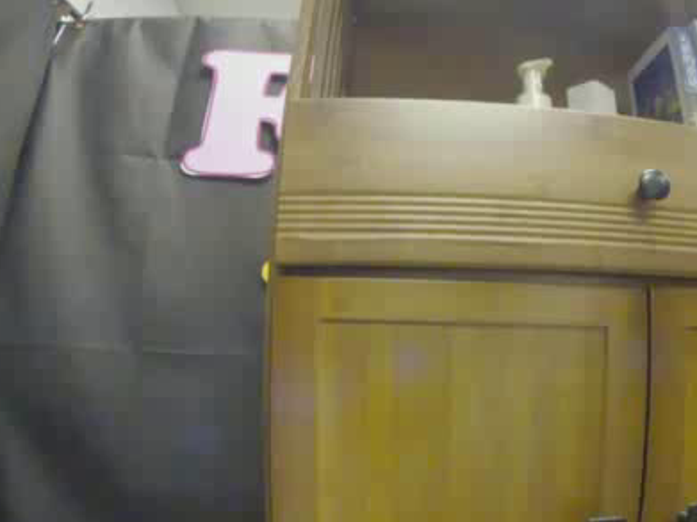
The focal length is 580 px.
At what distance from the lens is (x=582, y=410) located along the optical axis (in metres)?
0.338

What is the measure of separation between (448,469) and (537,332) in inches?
4.63

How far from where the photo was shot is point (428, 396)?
35.0cm

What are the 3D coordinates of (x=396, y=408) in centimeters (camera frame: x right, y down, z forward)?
(3.0, 10.7, 35.0)

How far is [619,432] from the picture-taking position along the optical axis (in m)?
0.331

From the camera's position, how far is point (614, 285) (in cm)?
35.2

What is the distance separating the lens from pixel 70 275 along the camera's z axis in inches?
38.73

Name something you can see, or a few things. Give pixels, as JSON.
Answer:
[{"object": "shoe cabinet", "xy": [571, 220]}]

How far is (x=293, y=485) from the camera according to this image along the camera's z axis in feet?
1.136

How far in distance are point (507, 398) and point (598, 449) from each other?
0.076 m

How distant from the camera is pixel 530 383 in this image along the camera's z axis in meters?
0.345

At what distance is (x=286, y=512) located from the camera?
0.343 m

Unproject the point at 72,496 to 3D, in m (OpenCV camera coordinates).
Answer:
(-0.533, 0.468, 0.889)

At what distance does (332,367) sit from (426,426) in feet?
0.244

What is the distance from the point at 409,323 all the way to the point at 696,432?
219mm
